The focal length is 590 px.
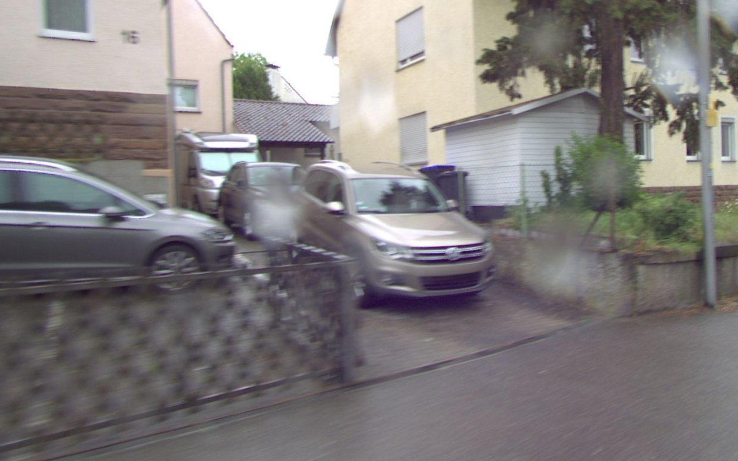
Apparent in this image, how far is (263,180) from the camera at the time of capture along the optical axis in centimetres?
1529

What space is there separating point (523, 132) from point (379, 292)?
442 cm

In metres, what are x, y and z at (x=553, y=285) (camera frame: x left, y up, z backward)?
(-2.47, -0.72, -7.74)

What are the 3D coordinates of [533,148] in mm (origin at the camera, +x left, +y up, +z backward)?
(-2858, 1355, -9969)

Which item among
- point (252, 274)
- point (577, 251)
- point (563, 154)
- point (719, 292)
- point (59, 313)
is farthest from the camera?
point (563, 154)

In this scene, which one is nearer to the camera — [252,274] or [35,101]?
[252,274]

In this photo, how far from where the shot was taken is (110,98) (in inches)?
439

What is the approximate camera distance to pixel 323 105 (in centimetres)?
2953

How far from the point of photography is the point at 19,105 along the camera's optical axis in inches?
418

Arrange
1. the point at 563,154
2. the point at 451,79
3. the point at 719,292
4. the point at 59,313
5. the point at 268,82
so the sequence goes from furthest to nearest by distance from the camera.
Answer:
the point at 268,82 > the point at 451,79 > the point at 563,154 > the point at 719,292 > the point at 59,313

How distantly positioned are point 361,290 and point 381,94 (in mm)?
12612

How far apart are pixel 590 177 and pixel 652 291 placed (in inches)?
81.7

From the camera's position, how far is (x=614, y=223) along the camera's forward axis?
23.9ft

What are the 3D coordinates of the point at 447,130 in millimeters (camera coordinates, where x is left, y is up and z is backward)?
(-1616, 1965, -11918)

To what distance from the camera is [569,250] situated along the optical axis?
24.3ft

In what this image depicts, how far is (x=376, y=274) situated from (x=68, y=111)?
686cm

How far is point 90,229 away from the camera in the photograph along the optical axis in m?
7.35

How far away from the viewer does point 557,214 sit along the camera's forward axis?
8630 millimetres

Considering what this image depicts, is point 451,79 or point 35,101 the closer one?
point 35,101

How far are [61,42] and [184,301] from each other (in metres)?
6.14

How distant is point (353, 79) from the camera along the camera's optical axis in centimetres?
2084

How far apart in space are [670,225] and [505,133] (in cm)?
363

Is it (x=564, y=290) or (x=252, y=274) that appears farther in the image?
(x=564, y=290)
